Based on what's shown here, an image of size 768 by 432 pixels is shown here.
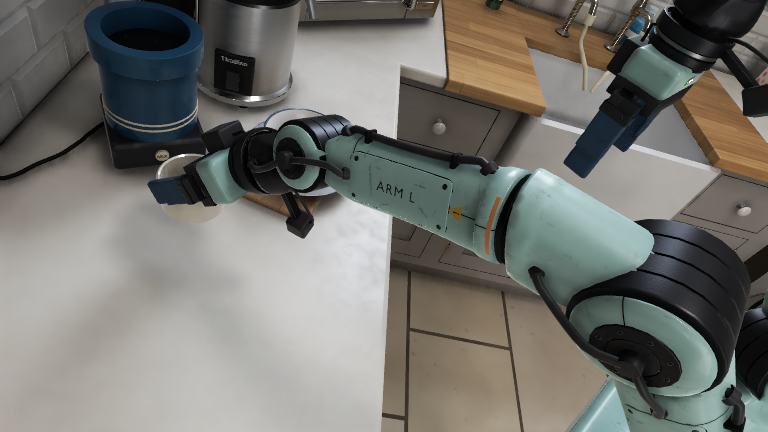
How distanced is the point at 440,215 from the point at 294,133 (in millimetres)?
153

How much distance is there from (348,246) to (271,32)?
396 millimetres

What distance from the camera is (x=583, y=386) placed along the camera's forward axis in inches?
72.29

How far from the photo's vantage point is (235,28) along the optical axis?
81.9 centimetres

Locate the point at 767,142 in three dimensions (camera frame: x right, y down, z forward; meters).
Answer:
(1.210, -0.232, 1.537)

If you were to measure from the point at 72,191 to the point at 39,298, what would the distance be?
0.589ft

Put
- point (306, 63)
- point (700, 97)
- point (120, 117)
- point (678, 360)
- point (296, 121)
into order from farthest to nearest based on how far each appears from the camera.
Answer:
point (700, 97) → point (306, 63) → point (120, 117) → point (296, 121) → point (678, 360)

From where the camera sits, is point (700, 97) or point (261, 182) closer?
point (261, 182)

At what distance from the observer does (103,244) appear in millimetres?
663

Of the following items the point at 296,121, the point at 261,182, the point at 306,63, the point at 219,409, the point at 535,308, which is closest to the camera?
the point at 296,121

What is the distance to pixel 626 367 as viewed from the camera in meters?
0.29

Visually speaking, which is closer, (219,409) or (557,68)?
(219,409)

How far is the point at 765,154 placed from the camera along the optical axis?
1461mm

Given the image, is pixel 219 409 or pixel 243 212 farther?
pixel 243 212

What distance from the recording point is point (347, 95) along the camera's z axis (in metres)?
1.06

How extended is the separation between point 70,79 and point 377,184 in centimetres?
74.9

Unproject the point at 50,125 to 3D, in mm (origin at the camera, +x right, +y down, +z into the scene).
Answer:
(-530, -144, 774)

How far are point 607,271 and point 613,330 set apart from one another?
0.115 feet

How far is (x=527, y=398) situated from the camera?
5.693 ft

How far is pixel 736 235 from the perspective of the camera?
1.63 meters

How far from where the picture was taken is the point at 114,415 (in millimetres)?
532

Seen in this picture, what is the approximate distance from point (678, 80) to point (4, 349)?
74.6 cm

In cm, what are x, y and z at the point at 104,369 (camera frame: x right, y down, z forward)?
(-32.1, 17.7, 56.0)
